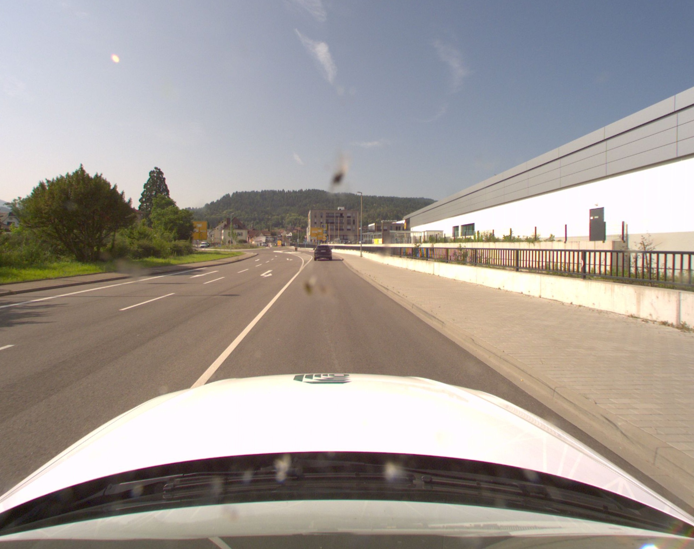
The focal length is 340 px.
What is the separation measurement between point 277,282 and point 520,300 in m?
9.23

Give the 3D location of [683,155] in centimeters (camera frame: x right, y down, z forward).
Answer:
(1576, -560, 1724)

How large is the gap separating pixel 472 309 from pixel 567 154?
898 inches

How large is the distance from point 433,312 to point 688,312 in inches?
161

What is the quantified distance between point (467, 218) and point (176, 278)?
37.3m

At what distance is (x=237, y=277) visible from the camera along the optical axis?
17.2m

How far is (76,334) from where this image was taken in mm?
5899

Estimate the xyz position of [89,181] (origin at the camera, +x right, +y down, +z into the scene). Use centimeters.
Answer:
(-1509, -530, 1815)

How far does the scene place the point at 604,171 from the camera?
2167cm

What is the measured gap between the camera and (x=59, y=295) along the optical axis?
10885 mm

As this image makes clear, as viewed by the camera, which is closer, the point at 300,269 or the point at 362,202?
the point at 300,269

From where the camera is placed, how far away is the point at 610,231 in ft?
71.7

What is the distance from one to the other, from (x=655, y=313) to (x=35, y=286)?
724 inches

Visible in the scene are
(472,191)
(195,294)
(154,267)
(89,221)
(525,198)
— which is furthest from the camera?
(472,191)

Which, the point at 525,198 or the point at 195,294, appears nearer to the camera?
the point at 195,294

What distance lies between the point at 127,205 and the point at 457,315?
23.0 meters

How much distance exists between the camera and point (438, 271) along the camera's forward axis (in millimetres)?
16351

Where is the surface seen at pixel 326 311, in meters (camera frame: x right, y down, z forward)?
(-0.53, 0.84, 8.12)

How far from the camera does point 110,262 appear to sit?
70.5 feet

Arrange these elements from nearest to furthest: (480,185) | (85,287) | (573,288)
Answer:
(573,288) < (85,287) < (480,185)

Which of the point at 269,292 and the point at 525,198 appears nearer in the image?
the point at 269,292

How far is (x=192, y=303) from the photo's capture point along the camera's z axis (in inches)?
365

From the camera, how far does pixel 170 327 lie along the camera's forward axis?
254 inches
